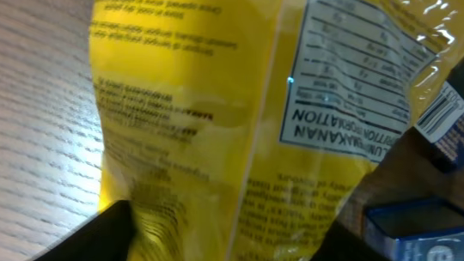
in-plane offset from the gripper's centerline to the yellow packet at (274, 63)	Right: 2 centimeters, then up: 5 centimeters.
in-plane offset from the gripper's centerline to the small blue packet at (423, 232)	Right: 9 centimeters, then down: 2 centimeters.
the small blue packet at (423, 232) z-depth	11 centimeters.
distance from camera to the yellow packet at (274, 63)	6 centimeters.
